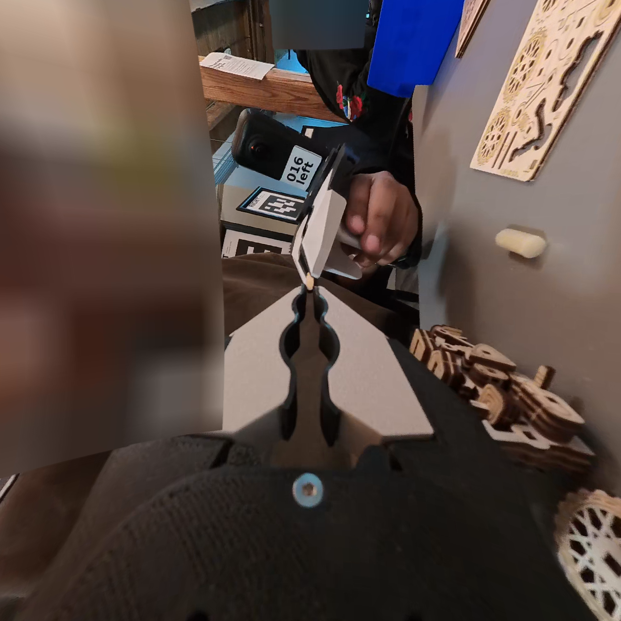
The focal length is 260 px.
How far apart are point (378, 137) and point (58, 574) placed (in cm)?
126.7

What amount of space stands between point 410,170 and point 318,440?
1.08 m

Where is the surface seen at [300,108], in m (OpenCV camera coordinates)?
(-0.060, -1.279, 1.647)

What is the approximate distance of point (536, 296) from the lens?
0.386ft

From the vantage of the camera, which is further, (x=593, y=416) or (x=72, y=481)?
(x=72, y=481)

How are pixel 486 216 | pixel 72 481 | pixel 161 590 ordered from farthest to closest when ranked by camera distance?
pixel 72 481, pixel 486 216, pixel 161 590

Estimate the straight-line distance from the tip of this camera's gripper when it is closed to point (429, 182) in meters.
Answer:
0.27

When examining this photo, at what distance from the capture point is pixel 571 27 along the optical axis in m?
0.13

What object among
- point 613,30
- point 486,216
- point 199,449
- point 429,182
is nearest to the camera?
point 199,449

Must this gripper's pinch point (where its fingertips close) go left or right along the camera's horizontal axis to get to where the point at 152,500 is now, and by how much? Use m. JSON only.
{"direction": "left", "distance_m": 0.030}

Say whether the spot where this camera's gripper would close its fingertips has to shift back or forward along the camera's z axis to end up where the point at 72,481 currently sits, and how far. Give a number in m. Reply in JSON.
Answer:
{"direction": "forward", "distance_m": 0.059}

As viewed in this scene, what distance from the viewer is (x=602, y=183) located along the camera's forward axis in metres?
0.10

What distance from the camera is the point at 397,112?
918mm

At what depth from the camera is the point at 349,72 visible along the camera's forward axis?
90.2cm

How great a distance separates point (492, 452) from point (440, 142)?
1.199 ft

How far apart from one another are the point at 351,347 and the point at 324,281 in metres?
0.31

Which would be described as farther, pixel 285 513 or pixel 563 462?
pixel 563 462

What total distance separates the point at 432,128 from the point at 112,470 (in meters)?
0.47

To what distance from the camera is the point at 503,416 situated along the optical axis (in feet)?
0.28

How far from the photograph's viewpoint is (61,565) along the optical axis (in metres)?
0.04

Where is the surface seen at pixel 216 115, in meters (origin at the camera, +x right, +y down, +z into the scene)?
(-1.443, -2.992, 4.001)

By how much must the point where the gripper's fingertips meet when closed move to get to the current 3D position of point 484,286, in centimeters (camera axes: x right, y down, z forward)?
(10.7, 0.0, 0.7)

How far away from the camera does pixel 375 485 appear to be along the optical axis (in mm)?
51

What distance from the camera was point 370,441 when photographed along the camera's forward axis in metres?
0.07

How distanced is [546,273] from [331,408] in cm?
11.6

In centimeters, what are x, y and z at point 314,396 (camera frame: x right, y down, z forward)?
(0.4, 8.3, 25.0)

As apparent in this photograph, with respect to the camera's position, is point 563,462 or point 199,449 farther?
point 563,462
